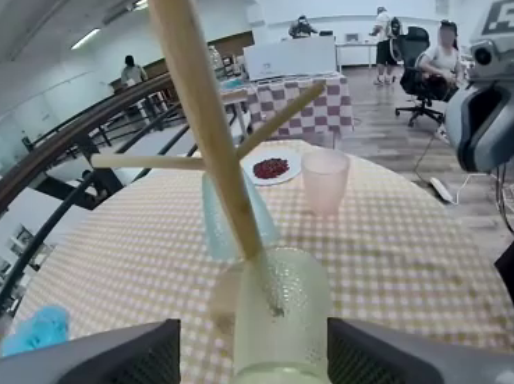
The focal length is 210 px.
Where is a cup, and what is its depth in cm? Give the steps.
Pixel: (319, 196)
Endpoints: (325, 149), (325, 214)
Size in pixels = 214 - 149 = 65 px
Real size ≈ 11.1 cm
Distance = focal length * real size / size in pixels = 210 * 11.1 / 65 = 35.9 cm
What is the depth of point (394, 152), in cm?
180.9
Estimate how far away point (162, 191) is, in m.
0.534
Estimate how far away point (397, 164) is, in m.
1.667
